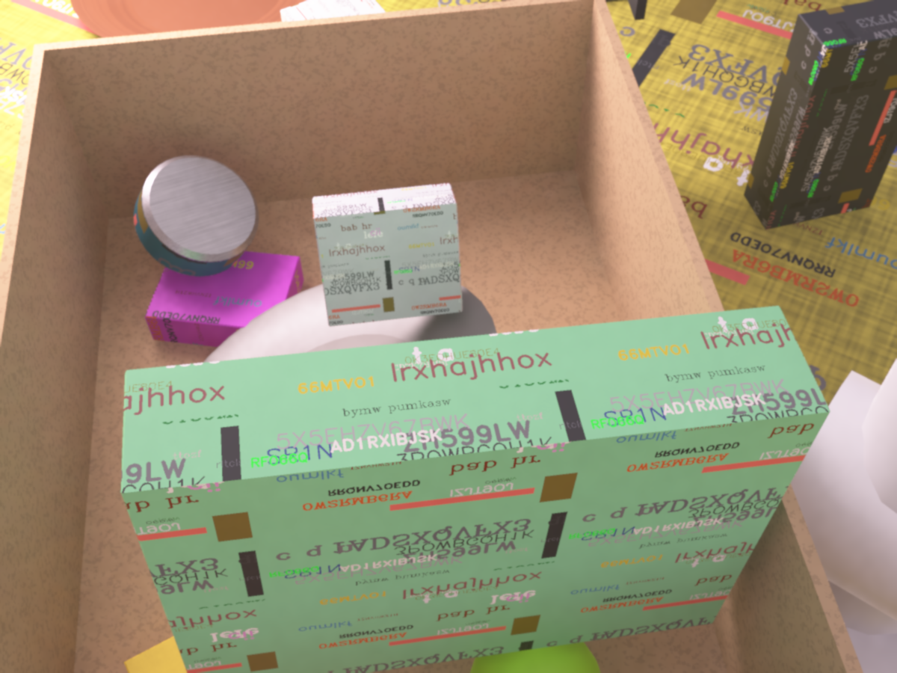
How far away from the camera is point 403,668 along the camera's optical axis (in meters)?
0.628

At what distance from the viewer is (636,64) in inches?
38.26

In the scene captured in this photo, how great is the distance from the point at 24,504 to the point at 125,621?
4.52 inches

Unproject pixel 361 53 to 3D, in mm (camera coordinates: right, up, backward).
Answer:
(-63, 205, -760)

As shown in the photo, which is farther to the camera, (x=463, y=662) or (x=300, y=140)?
(x=300, y=140)

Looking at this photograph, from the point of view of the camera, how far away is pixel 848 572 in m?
0.547

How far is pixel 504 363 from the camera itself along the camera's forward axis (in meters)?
0.426

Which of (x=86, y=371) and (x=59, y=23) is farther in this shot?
(x=59, y=23)

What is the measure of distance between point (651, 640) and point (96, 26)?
2.416 feet

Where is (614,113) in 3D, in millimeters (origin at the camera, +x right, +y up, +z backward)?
(116, 155, -732)

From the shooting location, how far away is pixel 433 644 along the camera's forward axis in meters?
0.529

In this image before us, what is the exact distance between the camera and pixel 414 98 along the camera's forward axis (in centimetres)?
80.0

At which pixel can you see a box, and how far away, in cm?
[221,298], 76.5 cm

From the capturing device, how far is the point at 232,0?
40.56 inches

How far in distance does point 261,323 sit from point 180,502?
0.366 meters

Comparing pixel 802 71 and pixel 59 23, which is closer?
pixel 802 71

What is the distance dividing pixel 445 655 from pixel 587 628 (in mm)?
75

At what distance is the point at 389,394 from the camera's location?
0.413m
